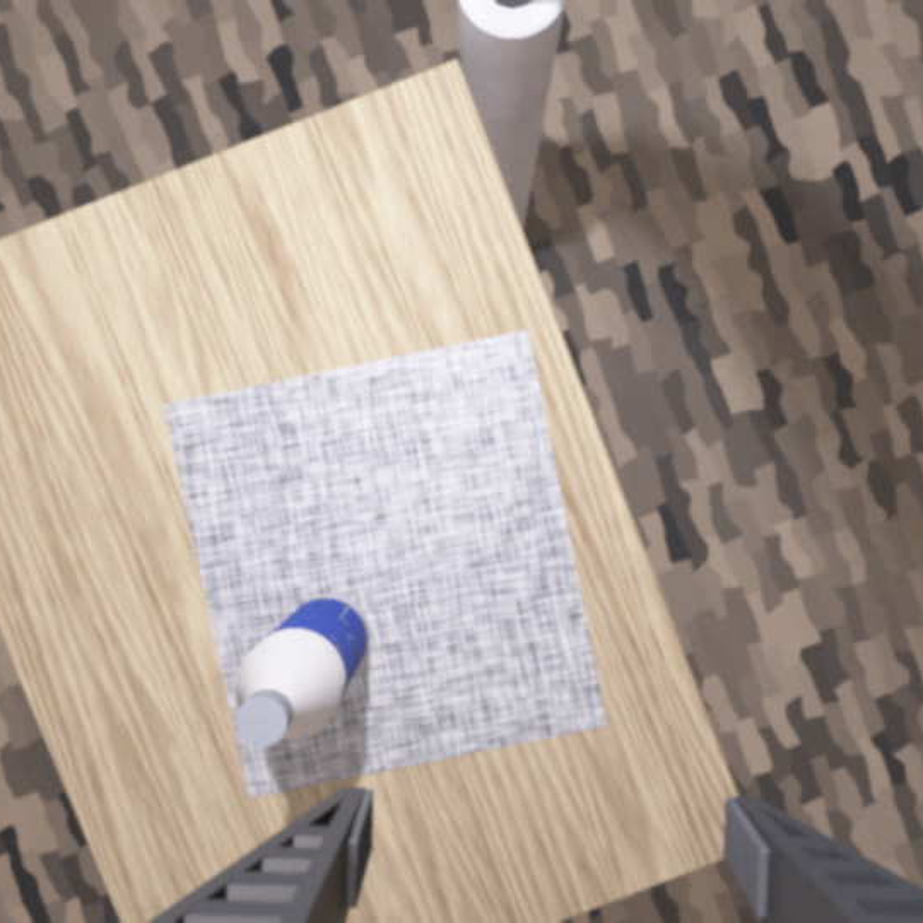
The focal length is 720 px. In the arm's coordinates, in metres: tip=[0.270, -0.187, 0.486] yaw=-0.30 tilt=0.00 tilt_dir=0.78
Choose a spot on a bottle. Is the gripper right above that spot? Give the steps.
Bottle: pixel (301, 670)
Spot straight below the gripper: (496, 513)
Offset right in the image ≈ -0.125 m
Offset up in the image ≈ -0.087 m
Image right, in the arm's axes = (cos(yaw), sin(yaw)) = (cos(-0.30), sin(-0.30)) = (0.955, -0.296)
Image up, in the arm's axes = (-sin(yaw), cos(yaw)) = (0.296, 0.955)
Move = offset right × image right + offset up × image up = -0.125 × (0.955, -0.296) + (-0.087) × (0.296, 0.955) = (-0.145, -0.046) m
Target = tip + move = (0.270, -0.187) + (-0.145, -0.046) = (0.125, -0.233) m
Length of the move = √((-0.145)² + (-0.046)²) = 0.152 m
Lined up (within 0.02 m)? 0.152 ≥ 0.02, so no
